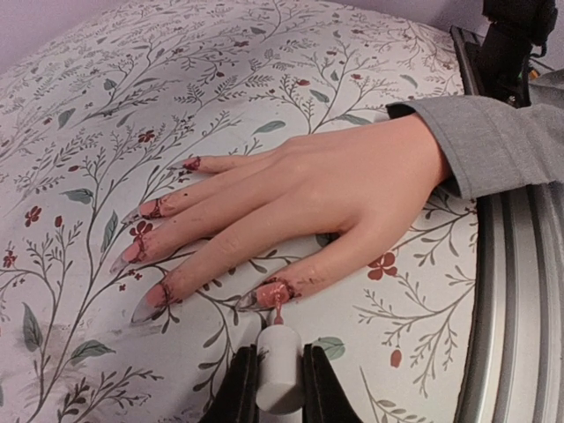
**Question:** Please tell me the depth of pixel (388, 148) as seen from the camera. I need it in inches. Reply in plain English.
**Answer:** The estimated depth of pixel (388, 148) from the camera is 6.0 inches.

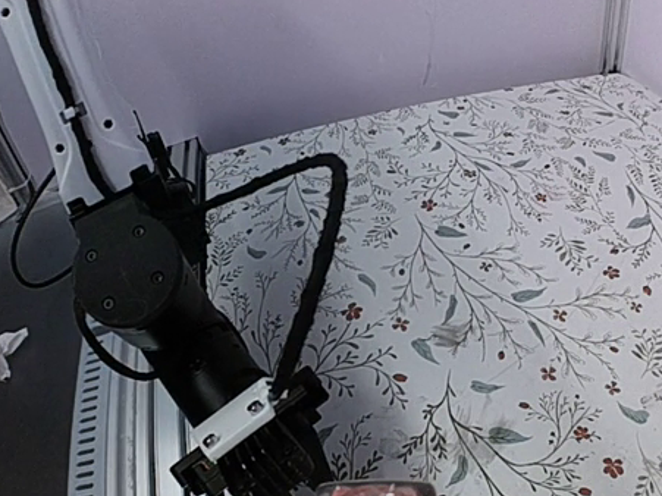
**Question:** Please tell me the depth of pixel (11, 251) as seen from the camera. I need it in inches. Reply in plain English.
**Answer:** The estimated depth of pixel (11, 251) from the camera is 22.5 inches.

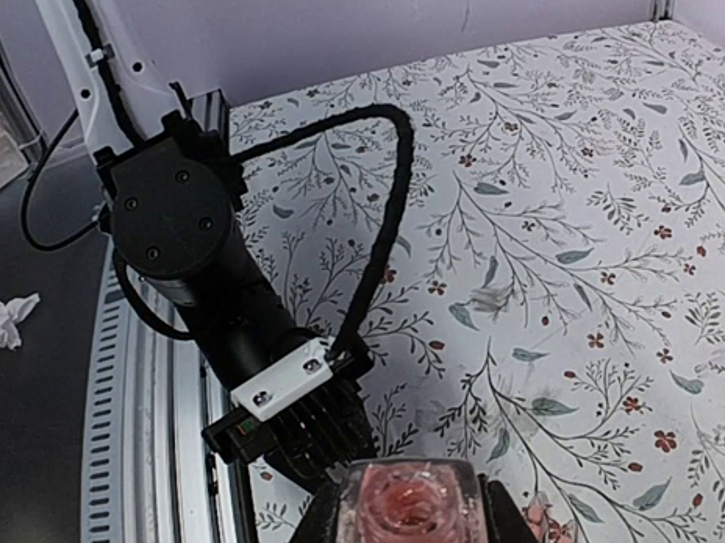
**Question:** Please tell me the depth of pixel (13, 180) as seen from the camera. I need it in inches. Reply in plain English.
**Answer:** The estimated depth of pixel (13, 180) from the camera is 26.6 inches.

